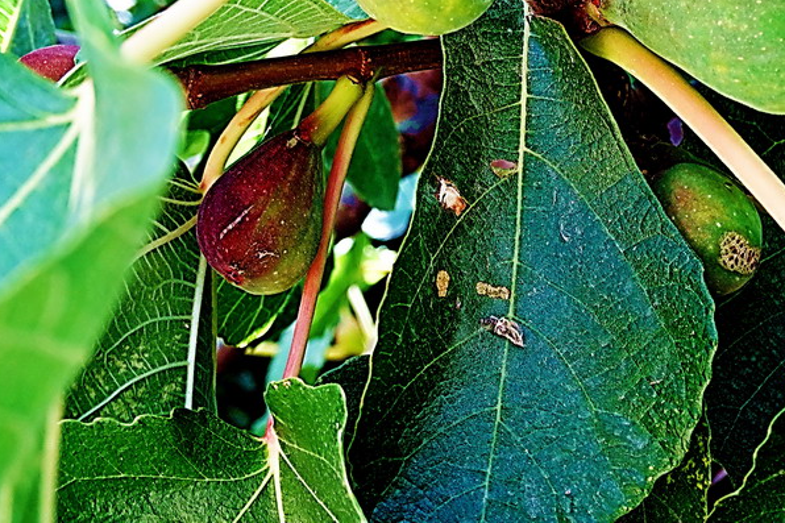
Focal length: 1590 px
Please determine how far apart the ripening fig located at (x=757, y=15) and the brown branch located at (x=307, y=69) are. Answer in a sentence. The actual distance between the ripening fig located at (x=757, y=15) and the brown branch located at (x=307, y=69) is close to 12.8 cm.
